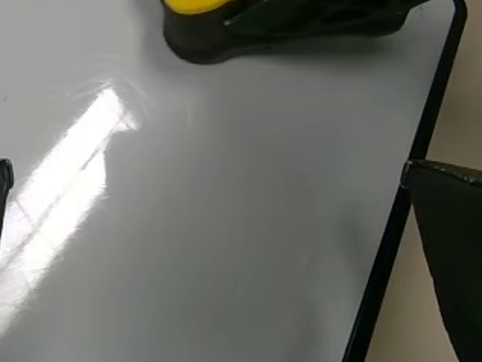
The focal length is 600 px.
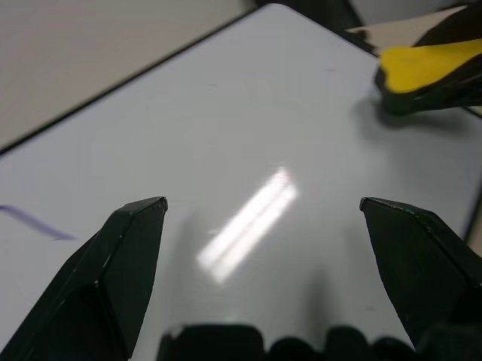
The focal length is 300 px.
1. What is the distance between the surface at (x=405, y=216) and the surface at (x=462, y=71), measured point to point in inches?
about 4.6 inches
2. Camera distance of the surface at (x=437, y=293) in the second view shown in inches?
about 2.6 inches
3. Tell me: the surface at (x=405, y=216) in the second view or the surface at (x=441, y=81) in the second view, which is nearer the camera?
the surface at (x=405, y=216) in the second view
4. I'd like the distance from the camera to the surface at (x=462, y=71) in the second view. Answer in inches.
about 5.8 inches
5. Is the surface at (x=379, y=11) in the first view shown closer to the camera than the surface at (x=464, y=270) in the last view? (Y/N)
N
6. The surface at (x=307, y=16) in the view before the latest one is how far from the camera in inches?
about 6.0 inches
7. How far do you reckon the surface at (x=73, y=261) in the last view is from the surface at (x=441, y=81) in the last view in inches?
about 7.1 inches
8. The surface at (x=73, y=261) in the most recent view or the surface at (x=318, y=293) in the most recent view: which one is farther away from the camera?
the surface at (x=318, y=293) in the most recent view
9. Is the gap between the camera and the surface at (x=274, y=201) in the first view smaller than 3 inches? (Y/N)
N
